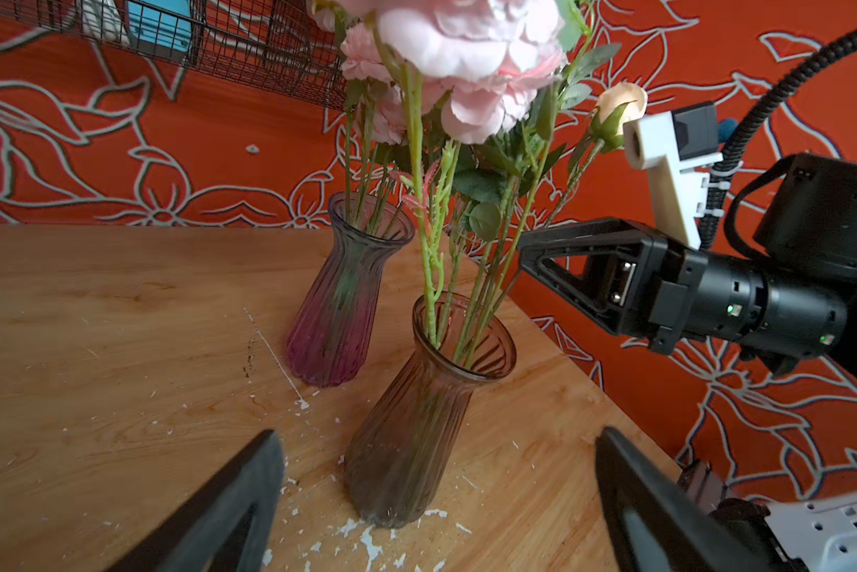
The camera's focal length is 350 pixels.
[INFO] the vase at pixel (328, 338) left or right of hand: Left.
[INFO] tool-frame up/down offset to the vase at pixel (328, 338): Down: 19.7 cm.
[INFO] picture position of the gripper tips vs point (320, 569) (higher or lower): Higher.
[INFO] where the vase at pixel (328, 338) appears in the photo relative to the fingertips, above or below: Above.
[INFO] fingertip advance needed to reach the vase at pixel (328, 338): 27.1 cm.
